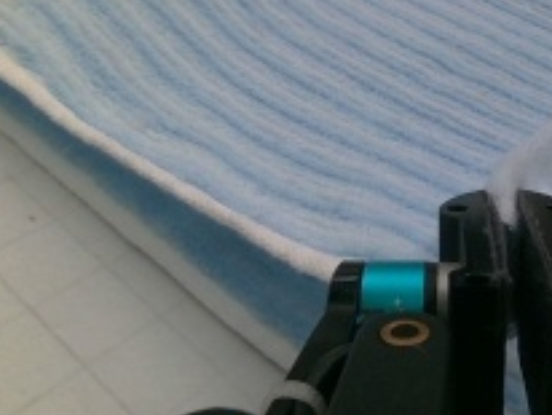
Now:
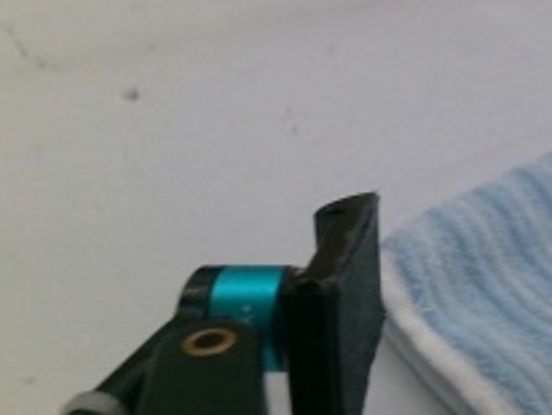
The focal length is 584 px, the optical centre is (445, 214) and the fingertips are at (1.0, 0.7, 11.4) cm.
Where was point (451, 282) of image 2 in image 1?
[80, 76]
